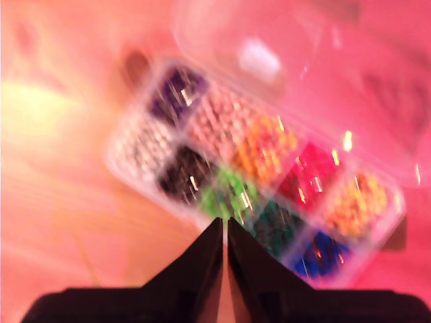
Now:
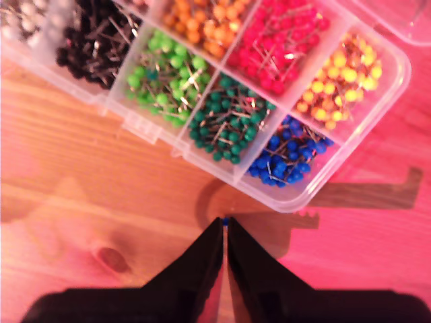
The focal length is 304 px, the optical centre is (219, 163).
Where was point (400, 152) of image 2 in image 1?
[415, 264]
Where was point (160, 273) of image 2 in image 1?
on the gripper
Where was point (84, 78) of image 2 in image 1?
[175, 200]
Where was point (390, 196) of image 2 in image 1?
hidden
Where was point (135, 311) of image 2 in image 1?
on the gripper
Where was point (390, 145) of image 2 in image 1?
[405, 257]
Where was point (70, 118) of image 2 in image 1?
[158, 226]
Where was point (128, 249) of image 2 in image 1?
out of view
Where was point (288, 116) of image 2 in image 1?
[319, 232]
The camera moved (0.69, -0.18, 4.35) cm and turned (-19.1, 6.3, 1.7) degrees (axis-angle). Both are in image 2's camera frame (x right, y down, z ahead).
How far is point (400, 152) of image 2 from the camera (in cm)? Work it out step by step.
Match in image 1: (415, 264)
Lens distortion: small
With the camera's turn undone = (415, 264) rotated by (19.1, -6.3, -1.7) degrees = (364, 152)
Parallax in x = 364 - 400 = -36 px
Pixels from centre = 364 - 219 = 145 px
Depth = (focal length × move right - pixels from centre × move ahead) / parallax = (304 × 0.69 - 145 × 4.35) / (-36) = (209.76 - 630.75) / (-36) = -420.99 / (-36) = 11.7 cm
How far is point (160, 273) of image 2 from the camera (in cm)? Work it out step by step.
Match in image 1: it moves with the camera, so can't triangulate
Depth ≈ 8.6 cm
